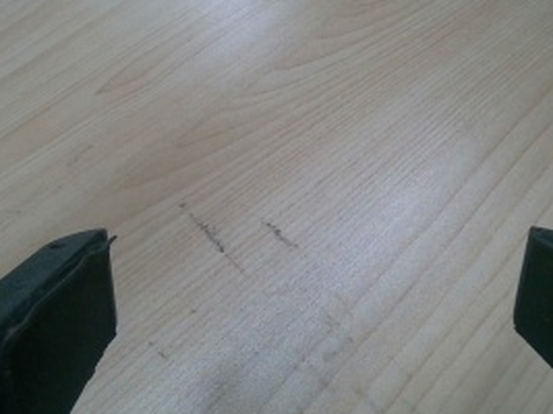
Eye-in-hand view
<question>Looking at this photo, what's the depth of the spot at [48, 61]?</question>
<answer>approx. 9.2 inches</answer>
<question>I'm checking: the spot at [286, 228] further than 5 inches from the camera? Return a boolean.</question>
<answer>true</answer>
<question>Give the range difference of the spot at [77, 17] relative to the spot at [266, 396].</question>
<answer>approx. 3.8 inches</answer>
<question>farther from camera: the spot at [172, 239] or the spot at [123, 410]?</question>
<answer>the spot at [172, 239]</answer>
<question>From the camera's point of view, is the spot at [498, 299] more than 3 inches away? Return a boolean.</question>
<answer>true</answer>
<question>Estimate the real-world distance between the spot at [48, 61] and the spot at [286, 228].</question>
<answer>approx. 6.2 inches</answer>
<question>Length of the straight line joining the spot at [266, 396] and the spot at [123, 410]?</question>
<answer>approx. 1.9 inches</answer>
